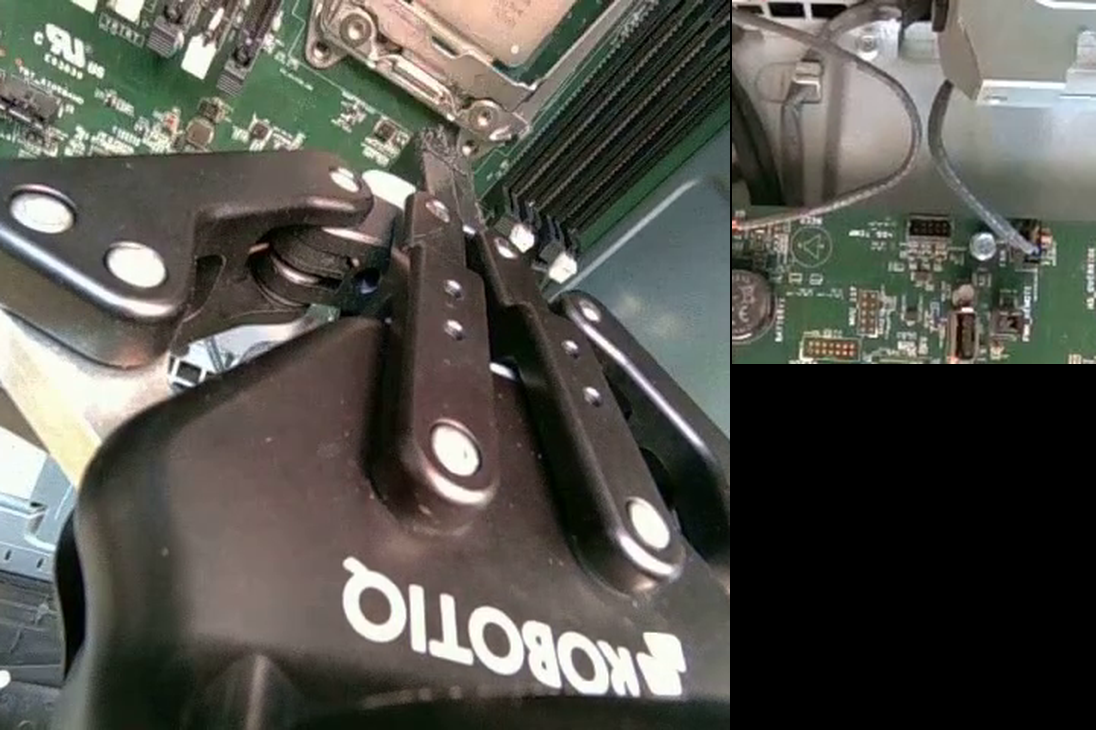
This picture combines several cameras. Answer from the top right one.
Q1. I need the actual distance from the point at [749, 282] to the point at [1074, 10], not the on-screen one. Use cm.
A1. 11.0 cm.

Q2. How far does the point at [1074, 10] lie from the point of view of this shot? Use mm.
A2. 148 mm.

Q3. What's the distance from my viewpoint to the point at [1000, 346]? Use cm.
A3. 20.9 cm.

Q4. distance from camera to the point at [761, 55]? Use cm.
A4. 24.5 cm.

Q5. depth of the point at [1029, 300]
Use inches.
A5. 8.4 in.

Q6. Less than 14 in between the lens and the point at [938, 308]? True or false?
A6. True.

